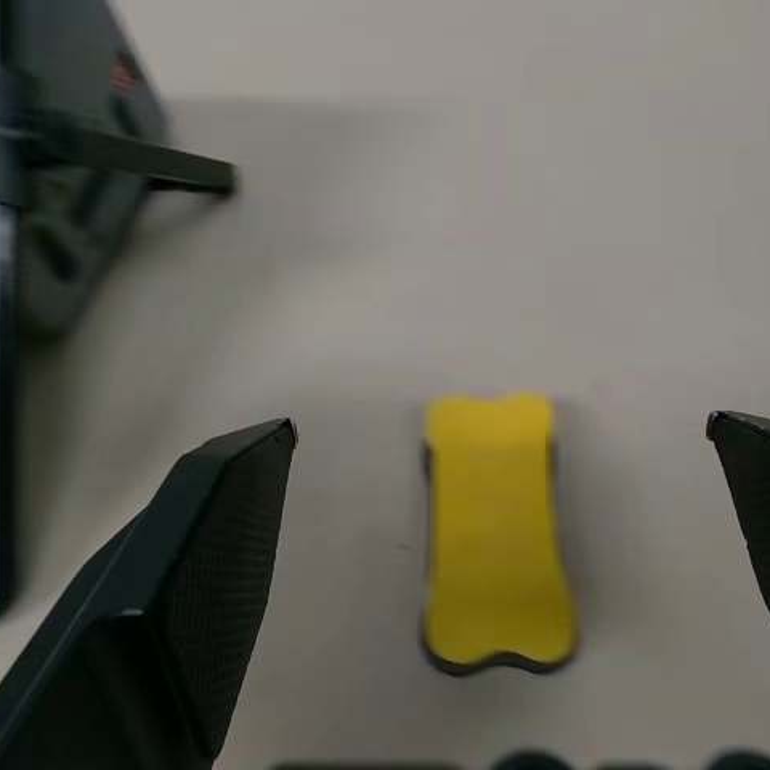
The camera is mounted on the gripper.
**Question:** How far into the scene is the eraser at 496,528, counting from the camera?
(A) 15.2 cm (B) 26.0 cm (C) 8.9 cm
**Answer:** A

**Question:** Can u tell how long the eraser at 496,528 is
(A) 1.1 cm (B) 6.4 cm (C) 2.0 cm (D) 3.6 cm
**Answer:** B

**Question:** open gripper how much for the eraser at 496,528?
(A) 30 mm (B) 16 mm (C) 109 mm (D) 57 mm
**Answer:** A

